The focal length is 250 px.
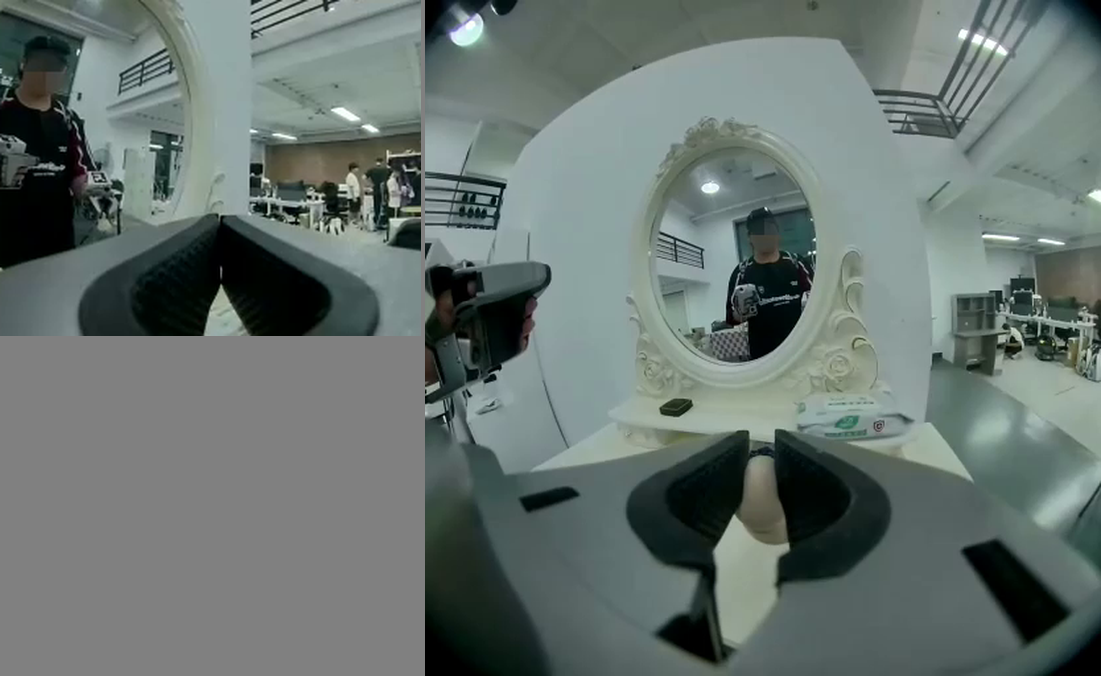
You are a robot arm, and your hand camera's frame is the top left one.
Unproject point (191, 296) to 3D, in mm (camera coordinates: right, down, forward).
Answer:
(-7, 52, 99)

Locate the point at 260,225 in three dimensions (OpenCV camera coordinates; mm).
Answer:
(21, 25, 106)

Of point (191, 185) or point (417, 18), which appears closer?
point (191, 185)

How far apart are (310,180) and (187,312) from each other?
667.3 centimetres

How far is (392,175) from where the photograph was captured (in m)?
5.441

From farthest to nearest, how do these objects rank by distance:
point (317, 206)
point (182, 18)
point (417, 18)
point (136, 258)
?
1. point (317, 206)
2. point (417, 18)
3. point (182, 18)
4. point (136, 258)

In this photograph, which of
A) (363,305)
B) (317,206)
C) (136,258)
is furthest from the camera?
(317,206)

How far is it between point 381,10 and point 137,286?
2.727 m

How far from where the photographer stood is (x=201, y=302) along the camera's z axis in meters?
0.107

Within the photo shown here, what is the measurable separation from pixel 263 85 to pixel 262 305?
3584 millimetres

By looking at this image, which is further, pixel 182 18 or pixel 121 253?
pixel 182 18

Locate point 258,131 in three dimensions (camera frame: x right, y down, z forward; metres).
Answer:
(1.087, -0.802, 5.476)

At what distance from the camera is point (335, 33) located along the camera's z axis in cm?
215.2

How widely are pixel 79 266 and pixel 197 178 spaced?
18.32 inches

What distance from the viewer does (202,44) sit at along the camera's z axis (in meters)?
0.543

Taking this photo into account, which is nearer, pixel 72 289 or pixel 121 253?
pixel 72 289

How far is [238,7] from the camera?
0.679 m

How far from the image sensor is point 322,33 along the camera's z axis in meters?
2.250

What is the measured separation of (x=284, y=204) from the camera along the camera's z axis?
585.2cm

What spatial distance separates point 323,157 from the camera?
6.213 metres

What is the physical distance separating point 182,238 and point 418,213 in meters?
6.863

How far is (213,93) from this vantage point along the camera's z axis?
21.73 inches

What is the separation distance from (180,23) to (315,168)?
642.3 cm
